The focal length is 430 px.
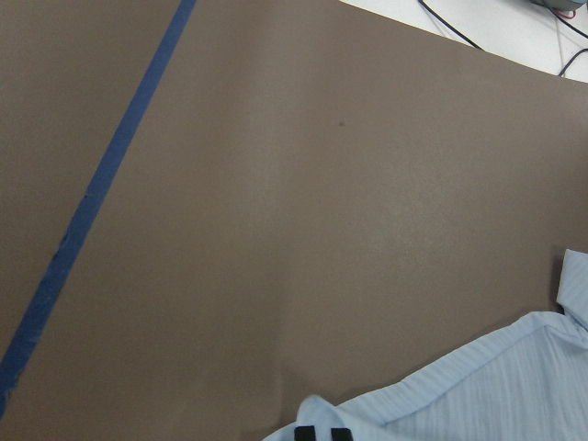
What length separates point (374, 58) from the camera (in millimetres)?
311

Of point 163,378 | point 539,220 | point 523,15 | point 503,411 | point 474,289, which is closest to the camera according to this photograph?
point 163,378

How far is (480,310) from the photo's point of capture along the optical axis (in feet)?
0.795

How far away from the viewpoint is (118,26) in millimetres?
272

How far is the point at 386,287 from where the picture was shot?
0.235 meters

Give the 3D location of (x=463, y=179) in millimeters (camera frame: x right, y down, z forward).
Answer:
(111, -29, 281)

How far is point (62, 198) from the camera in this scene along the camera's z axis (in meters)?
0.216

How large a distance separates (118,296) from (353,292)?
0.387 ft

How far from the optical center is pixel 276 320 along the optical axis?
0.214 meters

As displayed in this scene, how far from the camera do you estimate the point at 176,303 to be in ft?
0.678

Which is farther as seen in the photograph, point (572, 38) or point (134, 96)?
point (572, 38)

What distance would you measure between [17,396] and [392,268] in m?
0.188

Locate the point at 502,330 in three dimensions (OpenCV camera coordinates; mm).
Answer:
(116, 60, 239)

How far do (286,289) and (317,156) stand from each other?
0.288 ft

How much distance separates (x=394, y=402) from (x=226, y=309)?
0.309 feet

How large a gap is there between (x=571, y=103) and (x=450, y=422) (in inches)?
10.77

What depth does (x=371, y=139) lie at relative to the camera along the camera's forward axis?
0.912 ft

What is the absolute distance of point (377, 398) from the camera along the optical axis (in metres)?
0.208

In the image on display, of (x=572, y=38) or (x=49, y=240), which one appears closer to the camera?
(x=49, y=240)

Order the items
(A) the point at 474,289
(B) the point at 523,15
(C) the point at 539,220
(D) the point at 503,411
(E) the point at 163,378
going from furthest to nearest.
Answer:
(B) the point at 523,15 > (C) the point at 539,220 > (A) the point at 474,289 > (D) the point at 503,411 > (E) the point at 163,378

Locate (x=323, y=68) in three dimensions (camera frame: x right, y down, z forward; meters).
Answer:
(0.020, -0.107, 0.296)

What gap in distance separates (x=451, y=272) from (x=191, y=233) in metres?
0.149
